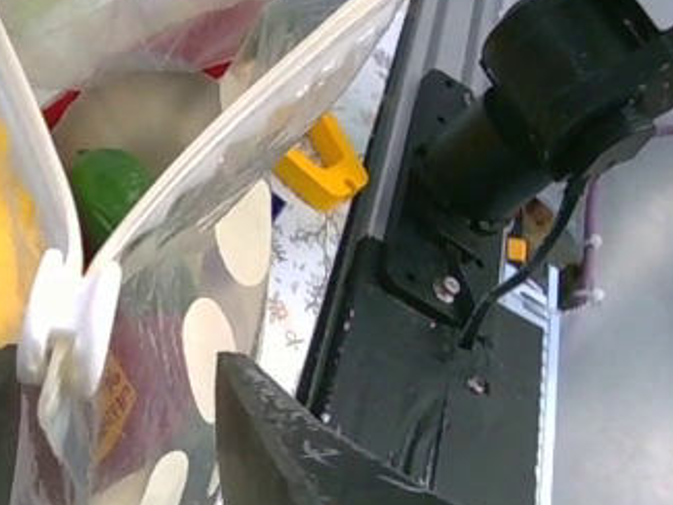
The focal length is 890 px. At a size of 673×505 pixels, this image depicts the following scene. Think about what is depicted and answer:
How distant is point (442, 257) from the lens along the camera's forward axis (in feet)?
1.704

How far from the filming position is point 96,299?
0.128m

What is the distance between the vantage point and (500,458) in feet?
1.537

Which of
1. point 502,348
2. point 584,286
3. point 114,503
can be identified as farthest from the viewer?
point 584,286

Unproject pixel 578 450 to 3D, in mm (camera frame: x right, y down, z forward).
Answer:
(123, 104, 508)

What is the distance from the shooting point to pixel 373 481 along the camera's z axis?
96 millimetres

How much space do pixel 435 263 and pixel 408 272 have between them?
0.023 metres

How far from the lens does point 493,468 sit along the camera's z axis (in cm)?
46.1

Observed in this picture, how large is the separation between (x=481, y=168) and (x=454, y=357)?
0.106m

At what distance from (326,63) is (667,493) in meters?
0.437

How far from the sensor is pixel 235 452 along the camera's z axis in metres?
0.131

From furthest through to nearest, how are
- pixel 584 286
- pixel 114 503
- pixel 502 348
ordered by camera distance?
pixel 584 286
pixel 502 348
pixel 114 503

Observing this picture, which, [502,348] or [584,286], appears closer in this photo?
[502,348]

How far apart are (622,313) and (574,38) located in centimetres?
21.0

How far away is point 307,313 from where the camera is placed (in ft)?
1.487

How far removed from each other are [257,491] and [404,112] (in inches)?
19.51

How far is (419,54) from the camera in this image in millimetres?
639

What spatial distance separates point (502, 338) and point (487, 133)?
0.367ft

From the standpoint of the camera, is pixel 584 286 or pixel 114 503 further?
pixel 584 286

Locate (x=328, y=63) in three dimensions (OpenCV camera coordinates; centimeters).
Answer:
(-0.2, -3.4, 16.6)

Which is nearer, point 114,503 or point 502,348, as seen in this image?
point 114,503

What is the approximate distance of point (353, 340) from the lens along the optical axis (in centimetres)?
45.6

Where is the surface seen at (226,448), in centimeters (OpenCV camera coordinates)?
(-1.7, 3.0, 13.8)
